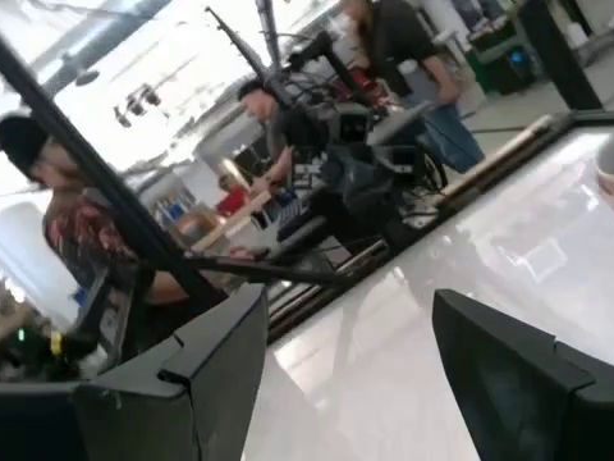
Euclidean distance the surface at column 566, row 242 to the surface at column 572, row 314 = 0.13 m
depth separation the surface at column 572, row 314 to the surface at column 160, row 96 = 3.04 m
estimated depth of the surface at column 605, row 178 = 0.35 m
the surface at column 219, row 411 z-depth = 0.07 m
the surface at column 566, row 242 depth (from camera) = 0.49 m
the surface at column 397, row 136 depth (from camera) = 1.31 m
